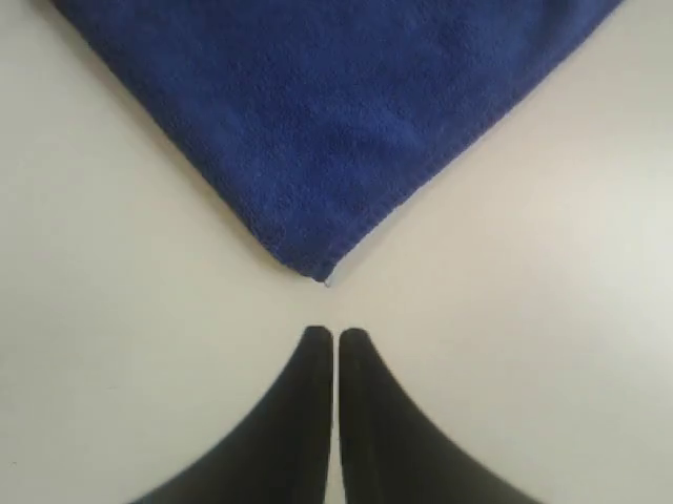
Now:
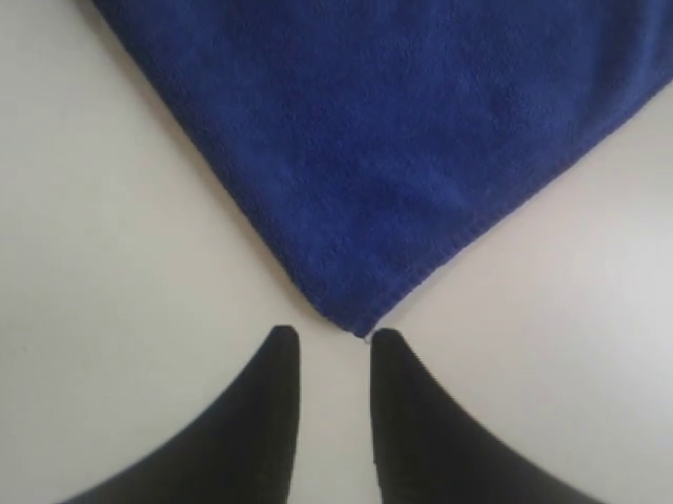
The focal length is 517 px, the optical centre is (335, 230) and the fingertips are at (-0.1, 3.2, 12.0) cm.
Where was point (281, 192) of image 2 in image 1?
[230, 142]
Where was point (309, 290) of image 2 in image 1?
[266, 239]
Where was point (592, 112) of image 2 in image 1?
[543, 40]
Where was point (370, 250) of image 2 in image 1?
[327, 195]
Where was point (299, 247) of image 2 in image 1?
[253, 196]
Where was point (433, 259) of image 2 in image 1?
[390, 200]
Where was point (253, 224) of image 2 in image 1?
[205, 176]
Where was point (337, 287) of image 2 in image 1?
[294, 232]
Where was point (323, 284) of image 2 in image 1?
[280, 230]
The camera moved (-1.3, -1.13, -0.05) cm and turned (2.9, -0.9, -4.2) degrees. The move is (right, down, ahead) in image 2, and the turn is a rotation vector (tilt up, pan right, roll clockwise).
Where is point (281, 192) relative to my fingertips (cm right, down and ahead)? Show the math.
Match in image 1: (230, 142)
Lens distortion: small
Without the rotation = (230, 142) rotated by (-2.9, 0.9, 4.2) degrees = (245, 162)
Parallax in x = 245 - 281 = -36 px
Pixels from centre = 245 - 335 = -90 px
Depth = (focal length · move right - pixels from centre · move ahead) / parallax = (517 · (-1.3) - (-90) · (-0.05)) / (-36) = (-672.1 - 4.5) / (-36) = -676.6 / (-36) = 18.8 cm
Right of the camera = (x - centre x) · depth / focal length = (281 - 335) · 18.8 / 517 = -2.0 cm
Down from the camera = (y - centre y) · depth / focal length = (192 - 230) · 18.8 / 517 = -1.4 cm
From the fingertips = (right, down, depth) - fingertips = (-2.0, -1.4, 18.8) - (-0.1, 3.2, 12.0) = (-1.9, -4.6, 6.8) cm
Between the fingers? no
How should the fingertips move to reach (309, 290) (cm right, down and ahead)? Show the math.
Match in image 1: (266, 239)
Lens distortion: small
Without the rotation = (266, 239) rotated by (-2.9, 0.9, 4.2) degrees = (273, 260)
Parallax in x = 273 - 309 = -36 px
Pixels from centre = 273 - 335 = -62 px
Depth = (focal length · move right - pixels from centre · move ahead) / parallax = (517 · (-1.3) - (-62) · (-0.05)) / (-36) = (-672.1 - 3.1) / (-36) = -675.2 / (-36) = 18.8 cm
Right of the camera = (x - centre x) · depth / focal length = (309 - 335) · 18.8 / 517 = -0.9 cm
Down from the camera = (y - centre y) · depth / focal length = (290 - 230) · 18.8 / 517 = 2.2 cm
From the fingertips = (right, down, depth) - fingertips = (-0.9, 2.2, 18.8) - (-0.1, 3.2, 12.0) = (-0.8, -1.0, 6.8) cm
Between the fingers? no
